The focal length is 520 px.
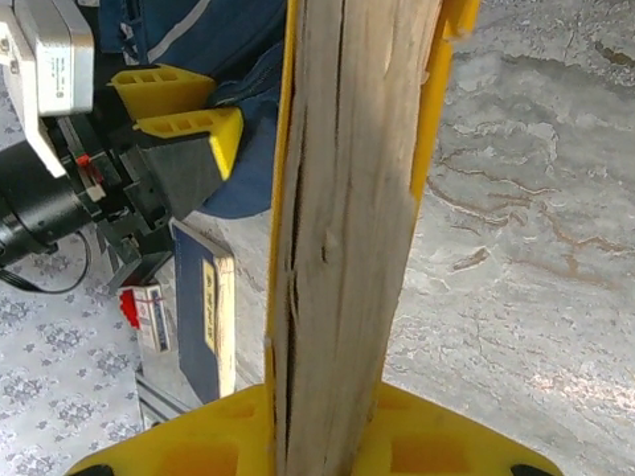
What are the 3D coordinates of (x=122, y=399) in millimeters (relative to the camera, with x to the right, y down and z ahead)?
(-313, 259, 829)

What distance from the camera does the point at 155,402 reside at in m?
0.769

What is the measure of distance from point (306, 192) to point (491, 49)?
21.5 cm

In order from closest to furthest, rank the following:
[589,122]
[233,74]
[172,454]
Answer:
1. [172,454]
2. [589,122]
3. [233,74]

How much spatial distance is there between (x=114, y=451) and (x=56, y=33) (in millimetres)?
202

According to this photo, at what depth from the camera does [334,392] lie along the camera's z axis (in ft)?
0.205

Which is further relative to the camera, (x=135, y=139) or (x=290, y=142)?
(x=135, y=139)

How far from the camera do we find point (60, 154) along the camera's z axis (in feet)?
0.830

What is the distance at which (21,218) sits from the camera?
0.262 metres

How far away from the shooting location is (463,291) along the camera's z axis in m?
0.273

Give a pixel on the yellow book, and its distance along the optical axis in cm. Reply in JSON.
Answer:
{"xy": [356, 132], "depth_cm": 5.2}

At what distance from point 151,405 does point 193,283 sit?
34.3 cm

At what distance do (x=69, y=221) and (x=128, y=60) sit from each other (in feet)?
1.413

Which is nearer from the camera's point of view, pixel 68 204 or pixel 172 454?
pixel 172 454

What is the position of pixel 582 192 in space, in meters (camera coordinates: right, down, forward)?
(0.109, -0.019, 0.214)

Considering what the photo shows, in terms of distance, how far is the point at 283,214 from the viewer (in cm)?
5.4

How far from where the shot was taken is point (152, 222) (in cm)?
29.3

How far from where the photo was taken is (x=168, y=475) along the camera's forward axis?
71mm
